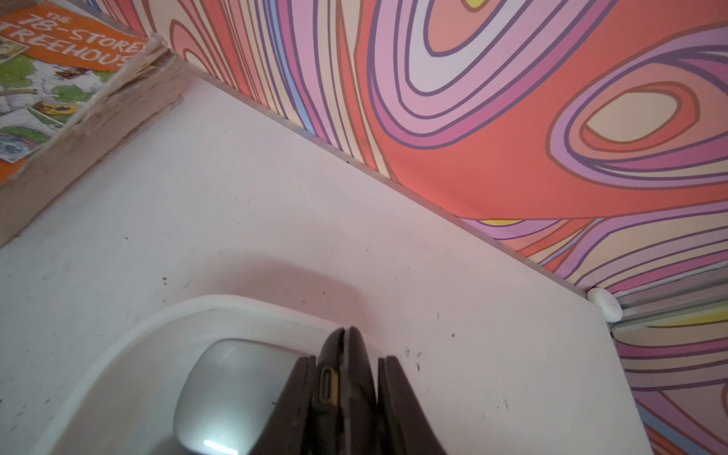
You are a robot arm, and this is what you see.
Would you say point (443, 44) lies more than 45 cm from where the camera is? no
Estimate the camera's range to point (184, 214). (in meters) 0.213 m
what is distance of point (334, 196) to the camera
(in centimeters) 28.9 cm
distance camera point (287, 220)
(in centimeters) 25.0 cm
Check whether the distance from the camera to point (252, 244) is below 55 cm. yes
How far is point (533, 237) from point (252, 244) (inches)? 15.3 in
